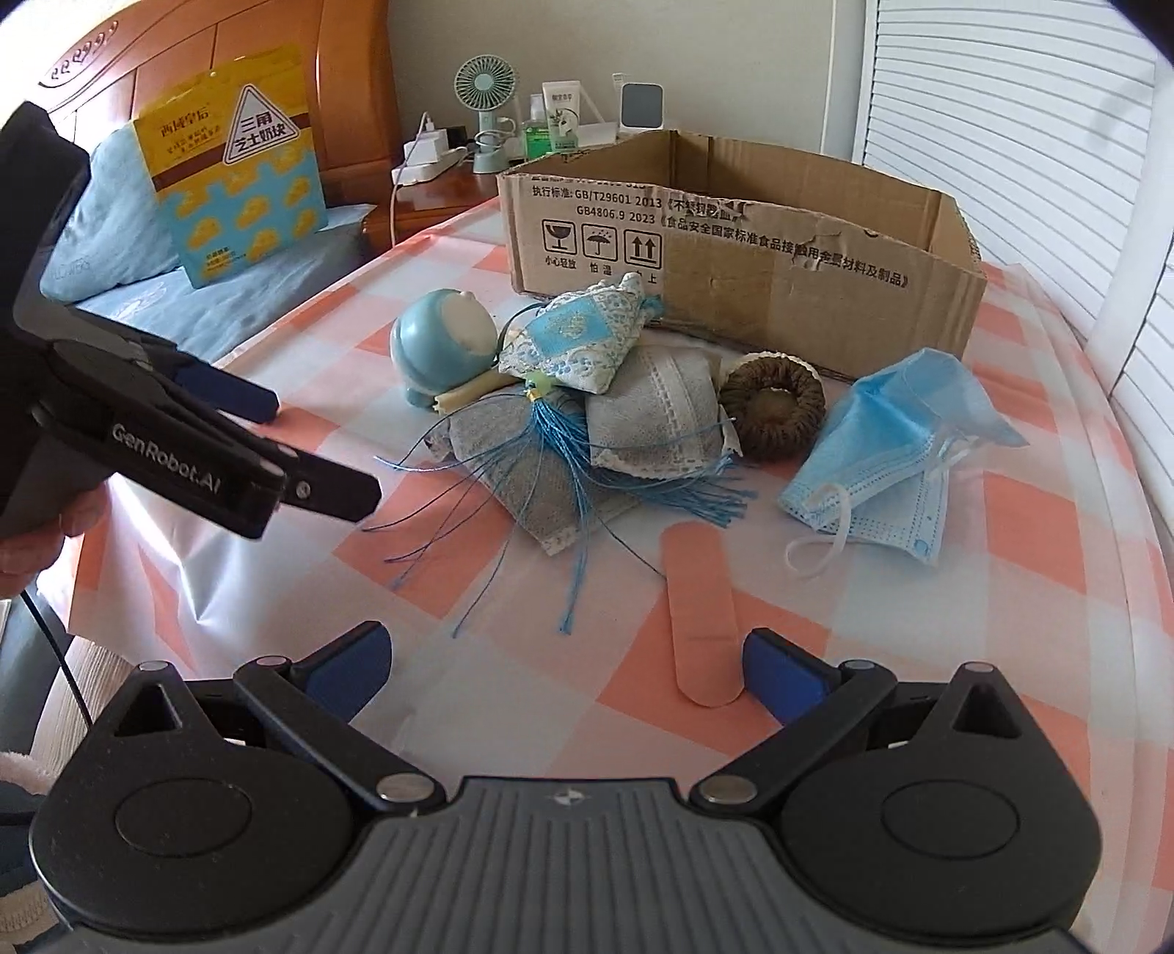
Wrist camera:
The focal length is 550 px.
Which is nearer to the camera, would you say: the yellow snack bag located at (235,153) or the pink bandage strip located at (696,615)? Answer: The pink bandage strip is in front.
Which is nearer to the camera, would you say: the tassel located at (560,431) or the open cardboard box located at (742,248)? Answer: The tassel is in front.
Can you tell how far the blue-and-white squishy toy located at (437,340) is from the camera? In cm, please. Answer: About 20.9cm from the camera.
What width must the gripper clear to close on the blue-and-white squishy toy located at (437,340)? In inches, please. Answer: It's about 1.8in across.
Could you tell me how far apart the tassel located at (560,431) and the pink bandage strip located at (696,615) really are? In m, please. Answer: approx 0.078m
